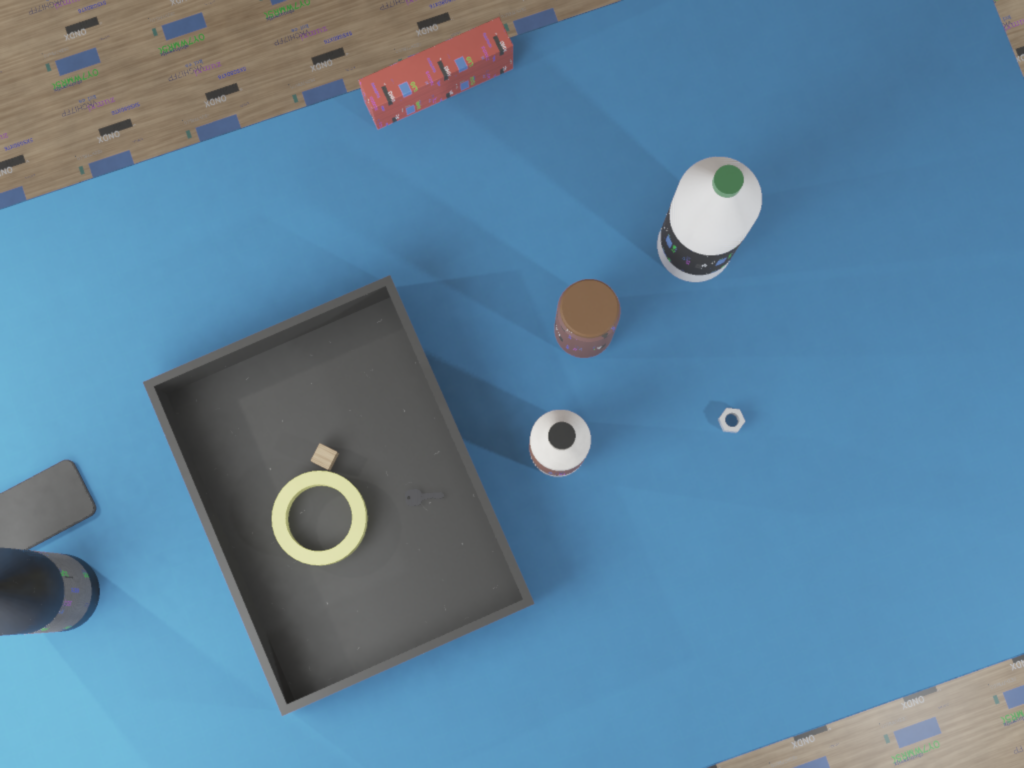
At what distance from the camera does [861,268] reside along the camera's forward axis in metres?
1.984

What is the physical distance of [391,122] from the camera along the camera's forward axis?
2.001 metres

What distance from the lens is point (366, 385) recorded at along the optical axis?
1.963m

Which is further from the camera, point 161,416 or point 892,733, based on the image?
point 892,733

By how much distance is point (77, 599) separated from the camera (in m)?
1.837

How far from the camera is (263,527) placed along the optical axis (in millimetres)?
1942

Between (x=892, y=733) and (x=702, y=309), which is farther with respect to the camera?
(x=892, y=733)

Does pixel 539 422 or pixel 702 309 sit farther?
pixel 702 309

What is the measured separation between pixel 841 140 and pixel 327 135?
0.606m

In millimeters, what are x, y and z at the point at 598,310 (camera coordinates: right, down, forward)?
(93, -79, 1825)

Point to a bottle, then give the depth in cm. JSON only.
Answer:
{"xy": [708, 218], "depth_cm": 172.9}

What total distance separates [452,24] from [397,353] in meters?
1.098

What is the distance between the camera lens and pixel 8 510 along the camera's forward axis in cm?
193.9

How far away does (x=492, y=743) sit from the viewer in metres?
1.915

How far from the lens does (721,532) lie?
1945 mm

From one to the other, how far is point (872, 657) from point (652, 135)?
0.655m

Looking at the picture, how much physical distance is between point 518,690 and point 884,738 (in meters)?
1.044

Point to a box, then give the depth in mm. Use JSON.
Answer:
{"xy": [437, 73], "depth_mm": 1924}

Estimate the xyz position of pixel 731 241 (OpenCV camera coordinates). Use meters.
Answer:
(0.229, -0.149, 1.772)
